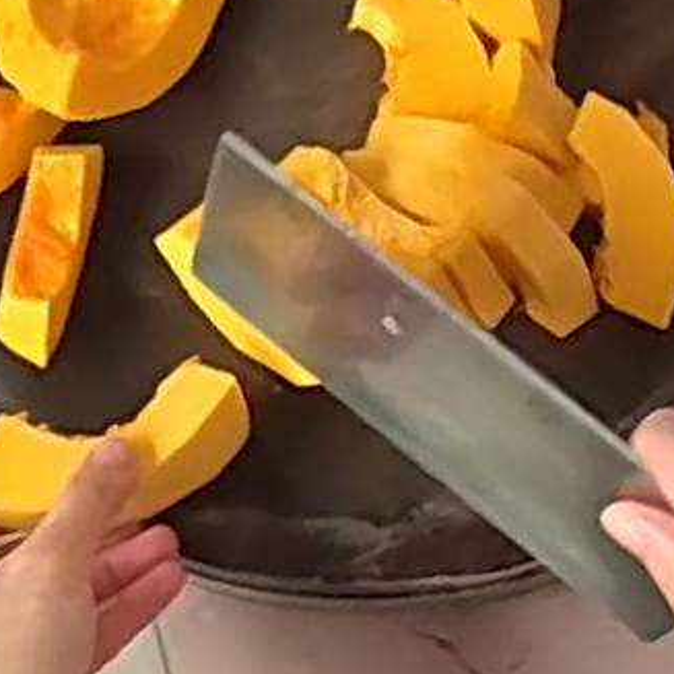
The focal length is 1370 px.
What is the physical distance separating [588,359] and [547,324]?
0.063ft

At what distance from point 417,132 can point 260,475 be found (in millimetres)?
137

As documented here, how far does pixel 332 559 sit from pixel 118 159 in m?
0.17

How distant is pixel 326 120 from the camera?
0.52 meters

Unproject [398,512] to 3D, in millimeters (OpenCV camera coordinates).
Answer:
(21, 60, 468)

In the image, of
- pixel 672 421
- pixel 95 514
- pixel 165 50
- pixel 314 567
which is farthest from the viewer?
pixel 165 50

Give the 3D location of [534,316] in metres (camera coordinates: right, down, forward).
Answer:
(0.071, -0.007, 0.489)

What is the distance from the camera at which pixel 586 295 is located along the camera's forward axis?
477 millimetres

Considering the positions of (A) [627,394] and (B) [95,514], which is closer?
(B) [95,514]

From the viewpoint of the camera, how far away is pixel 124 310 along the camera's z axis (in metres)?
0.50

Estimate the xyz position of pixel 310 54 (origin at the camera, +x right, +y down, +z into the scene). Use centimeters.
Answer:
(-1.0, -11.1, 53.7)

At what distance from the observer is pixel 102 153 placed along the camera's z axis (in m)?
0.51

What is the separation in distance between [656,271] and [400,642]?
16.5 centimetres

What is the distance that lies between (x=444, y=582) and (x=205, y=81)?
216mm

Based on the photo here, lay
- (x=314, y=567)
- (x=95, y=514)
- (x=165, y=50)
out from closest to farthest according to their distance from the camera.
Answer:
(x=95, y=514)
(x=314, y=567)
(x=165, y=50)

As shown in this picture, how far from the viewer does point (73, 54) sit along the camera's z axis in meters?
0.49

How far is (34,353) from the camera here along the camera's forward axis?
0.48m

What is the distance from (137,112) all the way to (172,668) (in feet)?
0.68

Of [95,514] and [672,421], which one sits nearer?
[672,421]

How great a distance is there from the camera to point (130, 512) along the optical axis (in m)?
0.44

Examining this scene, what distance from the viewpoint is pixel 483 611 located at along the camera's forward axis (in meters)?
0.51

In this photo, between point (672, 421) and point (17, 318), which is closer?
point (672, 421)

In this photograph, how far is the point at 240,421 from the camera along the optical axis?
467mm
